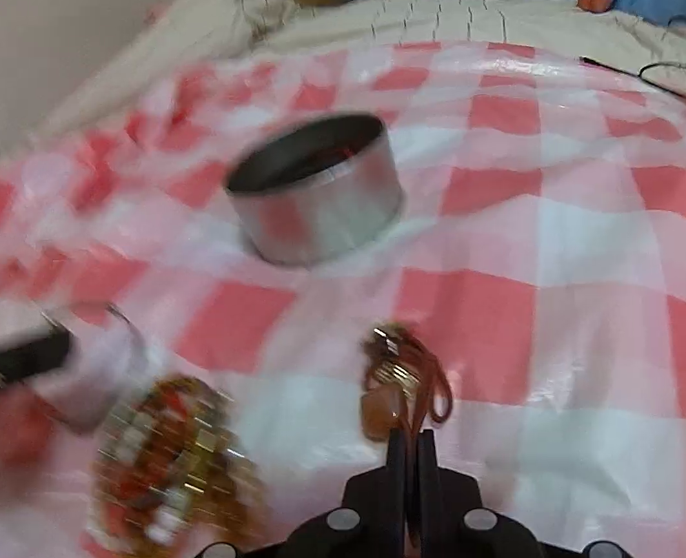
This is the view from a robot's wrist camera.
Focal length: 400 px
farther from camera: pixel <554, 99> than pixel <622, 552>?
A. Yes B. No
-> A. Yes
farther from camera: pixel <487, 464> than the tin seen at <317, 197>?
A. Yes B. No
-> B. No
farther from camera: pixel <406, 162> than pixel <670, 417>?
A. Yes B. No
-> A. Yes
